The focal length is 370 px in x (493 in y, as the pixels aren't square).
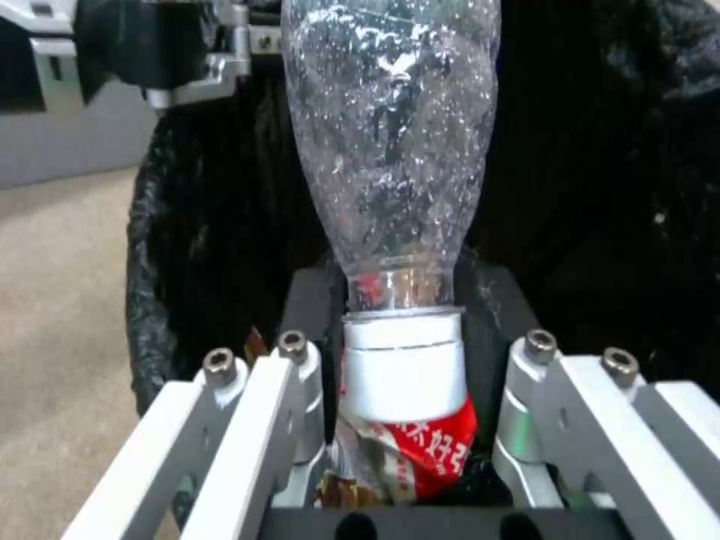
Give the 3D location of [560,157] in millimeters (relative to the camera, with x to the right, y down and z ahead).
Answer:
(120, -51, 219)

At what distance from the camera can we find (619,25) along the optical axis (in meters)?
0.180

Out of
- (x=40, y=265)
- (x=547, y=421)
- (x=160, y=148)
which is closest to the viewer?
(x=547, y=421)

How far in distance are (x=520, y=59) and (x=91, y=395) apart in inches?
23.11

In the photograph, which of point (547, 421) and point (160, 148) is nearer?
point (547, 421)

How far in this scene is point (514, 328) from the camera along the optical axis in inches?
3.62

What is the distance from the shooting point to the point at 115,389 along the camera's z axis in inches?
20.06

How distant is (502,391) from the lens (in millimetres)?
94

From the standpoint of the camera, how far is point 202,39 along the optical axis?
168 mm

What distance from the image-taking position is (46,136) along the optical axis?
0.644m

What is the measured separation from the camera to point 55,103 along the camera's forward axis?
15.0cm

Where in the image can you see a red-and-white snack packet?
(427,449)

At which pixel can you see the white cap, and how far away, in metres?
(402, 367), 0.103 metres

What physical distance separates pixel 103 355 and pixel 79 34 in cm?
50.1

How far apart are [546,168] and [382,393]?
0.180 metres

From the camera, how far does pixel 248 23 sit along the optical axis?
184 mm

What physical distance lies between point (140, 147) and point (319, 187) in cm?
76.5

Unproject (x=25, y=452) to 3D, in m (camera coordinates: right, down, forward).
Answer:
(-0.418, 0.171, 0.458)

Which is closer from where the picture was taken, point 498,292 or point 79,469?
point 498,292
